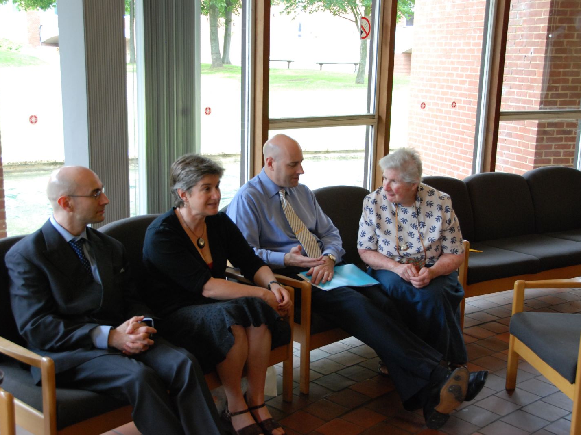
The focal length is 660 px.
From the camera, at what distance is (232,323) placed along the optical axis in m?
2.76

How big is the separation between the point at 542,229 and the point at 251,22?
8.87 feet

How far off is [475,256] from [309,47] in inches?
74.5

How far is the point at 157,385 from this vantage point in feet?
7.96

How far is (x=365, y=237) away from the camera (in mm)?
3631

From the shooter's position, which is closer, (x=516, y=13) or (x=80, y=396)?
(x=80, y=396)

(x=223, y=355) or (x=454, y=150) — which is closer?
(x=223, y=355)

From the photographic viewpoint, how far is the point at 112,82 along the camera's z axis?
3.60m

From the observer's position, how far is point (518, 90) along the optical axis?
238 inches

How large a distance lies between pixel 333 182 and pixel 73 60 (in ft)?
7.68

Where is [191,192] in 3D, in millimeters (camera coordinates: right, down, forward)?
(-439, -112, 2914)

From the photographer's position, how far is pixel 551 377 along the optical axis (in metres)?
3.03

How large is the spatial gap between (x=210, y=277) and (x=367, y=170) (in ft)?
8.74

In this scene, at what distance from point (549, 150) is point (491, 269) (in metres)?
2.77

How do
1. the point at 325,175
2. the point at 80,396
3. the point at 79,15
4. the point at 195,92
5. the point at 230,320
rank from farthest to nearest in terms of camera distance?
the point at 325,175
the point at 195,92
the point at 79,15
the point at 230,320
the point at 80,396

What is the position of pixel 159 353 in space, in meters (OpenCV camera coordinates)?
(-0.50, 0.53, 2.53)

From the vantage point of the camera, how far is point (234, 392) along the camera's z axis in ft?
9.32

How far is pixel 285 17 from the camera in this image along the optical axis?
4.60 meters

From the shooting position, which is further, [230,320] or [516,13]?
[516,13]

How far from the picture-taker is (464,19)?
5629mm

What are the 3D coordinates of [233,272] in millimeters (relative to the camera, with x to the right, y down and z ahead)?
(-288, 278, 3332)

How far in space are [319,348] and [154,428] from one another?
1762mm

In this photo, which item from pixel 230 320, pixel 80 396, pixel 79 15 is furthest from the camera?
pixel 79 15
